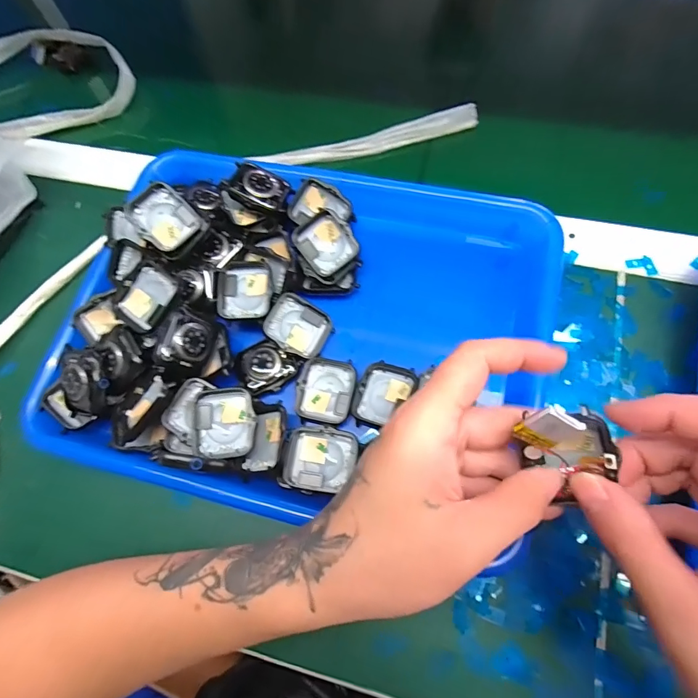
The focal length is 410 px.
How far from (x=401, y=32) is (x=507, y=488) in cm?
285.3

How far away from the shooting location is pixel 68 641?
19.8cm

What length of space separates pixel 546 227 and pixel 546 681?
0.28 m

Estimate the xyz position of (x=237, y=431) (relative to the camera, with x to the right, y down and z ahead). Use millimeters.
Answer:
(-71, 53, 263)

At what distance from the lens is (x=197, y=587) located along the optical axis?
181mm

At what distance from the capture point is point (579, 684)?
23.0cm

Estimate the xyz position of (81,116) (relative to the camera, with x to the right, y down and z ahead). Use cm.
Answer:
(-25.4, -22.1, 39.1)

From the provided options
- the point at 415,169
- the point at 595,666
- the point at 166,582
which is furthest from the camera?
the point at 415,169

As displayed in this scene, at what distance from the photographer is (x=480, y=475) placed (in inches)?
7.94

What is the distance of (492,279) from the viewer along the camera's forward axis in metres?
0.30

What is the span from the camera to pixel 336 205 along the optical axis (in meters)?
0.32

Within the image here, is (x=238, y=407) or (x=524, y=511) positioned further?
(x=238, y=407)

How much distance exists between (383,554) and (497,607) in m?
0.14

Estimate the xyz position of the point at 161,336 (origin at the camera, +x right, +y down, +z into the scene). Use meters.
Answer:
(-0.120, -0.008, 0.262)

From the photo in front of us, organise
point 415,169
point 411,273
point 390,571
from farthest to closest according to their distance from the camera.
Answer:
point 415,169 > point 411,273 > point 390,571

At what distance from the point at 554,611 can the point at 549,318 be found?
0.18 m

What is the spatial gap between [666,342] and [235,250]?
314 mm

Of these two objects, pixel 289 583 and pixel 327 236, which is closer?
pixel 289 583

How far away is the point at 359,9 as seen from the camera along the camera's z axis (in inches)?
89.03

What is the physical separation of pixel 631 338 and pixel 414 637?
0.803 feet

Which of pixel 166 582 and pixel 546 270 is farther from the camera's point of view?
pixel 546 270

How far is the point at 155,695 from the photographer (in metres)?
0.72

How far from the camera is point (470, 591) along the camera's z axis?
0.25 meters
